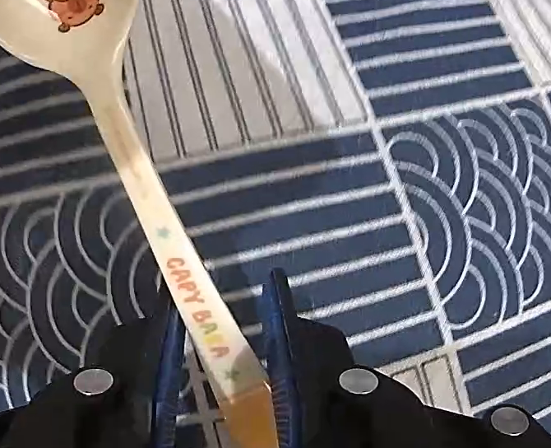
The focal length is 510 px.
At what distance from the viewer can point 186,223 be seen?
14.9cm

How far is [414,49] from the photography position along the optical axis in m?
0.17

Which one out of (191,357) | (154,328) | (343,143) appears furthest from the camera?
(343,143)

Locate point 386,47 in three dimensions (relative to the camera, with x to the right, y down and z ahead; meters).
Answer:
(0.041, -0.062, 0.172)

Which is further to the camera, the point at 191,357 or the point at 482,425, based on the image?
the point at 191,357

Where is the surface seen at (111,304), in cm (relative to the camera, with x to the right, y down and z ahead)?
(-4.7, 2.4, 14.1)

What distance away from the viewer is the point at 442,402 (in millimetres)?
140

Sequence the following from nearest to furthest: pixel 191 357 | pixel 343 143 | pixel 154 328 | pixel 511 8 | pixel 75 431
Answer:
1. pixel 75 431
2. pixel 154 328
3. pixel 191 357
4. pixel 343 143
5. pixel 511 8

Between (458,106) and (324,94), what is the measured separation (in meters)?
0.05

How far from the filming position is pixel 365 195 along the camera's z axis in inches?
6.13

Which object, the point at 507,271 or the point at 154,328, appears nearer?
the point at 154,328

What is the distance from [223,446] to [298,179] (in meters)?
0.08

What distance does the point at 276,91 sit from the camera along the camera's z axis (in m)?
0.16

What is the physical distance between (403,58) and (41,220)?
135 mm

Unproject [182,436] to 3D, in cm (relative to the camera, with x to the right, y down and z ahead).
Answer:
(-2.5, 6.1, 13.3)

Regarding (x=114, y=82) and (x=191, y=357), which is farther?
(x=191, y=357)

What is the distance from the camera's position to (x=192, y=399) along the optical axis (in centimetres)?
13.6

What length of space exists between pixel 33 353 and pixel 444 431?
114 millimetres

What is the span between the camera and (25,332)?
13.5 centimetres

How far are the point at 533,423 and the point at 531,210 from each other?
0.10 m

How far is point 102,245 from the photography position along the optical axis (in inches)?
5.71

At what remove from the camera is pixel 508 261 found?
0.505 ft

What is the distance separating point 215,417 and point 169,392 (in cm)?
5.6
